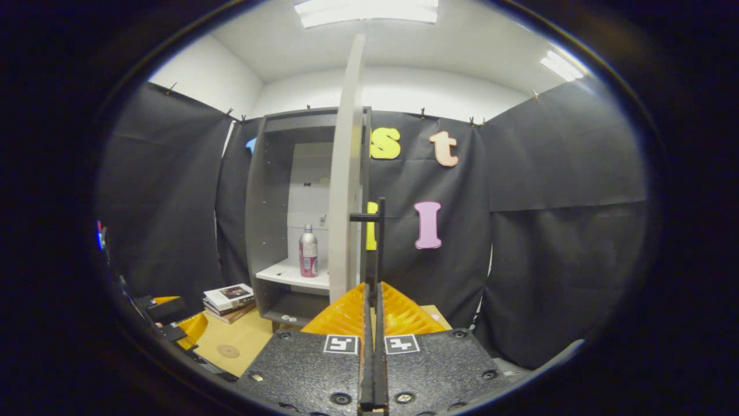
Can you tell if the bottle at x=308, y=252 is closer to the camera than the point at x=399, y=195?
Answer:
Yes
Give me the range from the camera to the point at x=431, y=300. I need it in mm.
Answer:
1043
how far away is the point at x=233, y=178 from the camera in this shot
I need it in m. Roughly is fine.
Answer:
1.01
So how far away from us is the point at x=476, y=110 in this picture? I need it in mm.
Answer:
1117
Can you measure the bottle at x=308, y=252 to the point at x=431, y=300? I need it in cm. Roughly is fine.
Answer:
93
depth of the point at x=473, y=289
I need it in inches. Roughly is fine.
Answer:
40
